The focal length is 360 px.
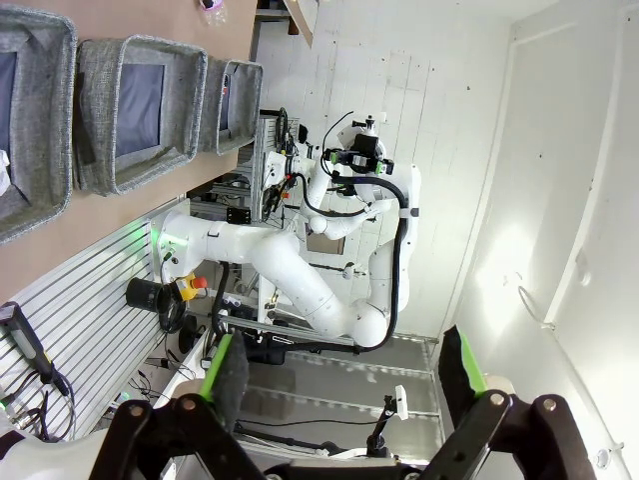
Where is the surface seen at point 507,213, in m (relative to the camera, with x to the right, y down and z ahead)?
(1.689, -0.309, 3.041)

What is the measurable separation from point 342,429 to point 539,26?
421.6 cm

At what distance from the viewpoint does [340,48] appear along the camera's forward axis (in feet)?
11.083

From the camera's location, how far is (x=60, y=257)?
424 millimetres

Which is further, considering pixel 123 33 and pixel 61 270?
pixel 61 270

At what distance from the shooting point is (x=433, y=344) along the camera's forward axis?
4.108 meters

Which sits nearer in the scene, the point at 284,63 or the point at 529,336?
the point at 529,336

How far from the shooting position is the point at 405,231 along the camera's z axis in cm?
94.2

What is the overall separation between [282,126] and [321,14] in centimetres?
200.7

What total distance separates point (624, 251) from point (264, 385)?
124.55 inches

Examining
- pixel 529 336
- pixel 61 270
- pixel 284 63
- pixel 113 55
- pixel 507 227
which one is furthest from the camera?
pixel 284 63

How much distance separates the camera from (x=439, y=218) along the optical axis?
3821mm

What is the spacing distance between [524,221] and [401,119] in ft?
5.444

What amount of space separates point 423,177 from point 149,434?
12.728 ft

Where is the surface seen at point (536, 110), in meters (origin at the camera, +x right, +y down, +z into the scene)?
(1.860, -1.195, 2.639)

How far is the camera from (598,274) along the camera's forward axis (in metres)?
1.606

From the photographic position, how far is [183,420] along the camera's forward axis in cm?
9.1

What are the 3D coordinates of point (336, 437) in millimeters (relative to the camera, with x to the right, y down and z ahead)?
(113, 1690, 2923)

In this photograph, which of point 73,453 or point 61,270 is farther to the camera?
point 61,270

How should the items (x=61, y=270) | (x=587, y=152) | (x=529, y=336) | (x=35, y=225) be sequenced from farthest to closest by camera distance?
1. (x=529, y=336)
2. (x=587, y=152)
3. (x=61, y=270)
4. (x=35, y=225)

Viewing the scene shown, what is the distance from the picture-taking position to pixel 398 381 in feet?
11.674

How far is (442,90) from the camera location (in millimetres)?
3428

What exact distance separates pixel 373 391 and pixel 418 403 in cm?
47.9
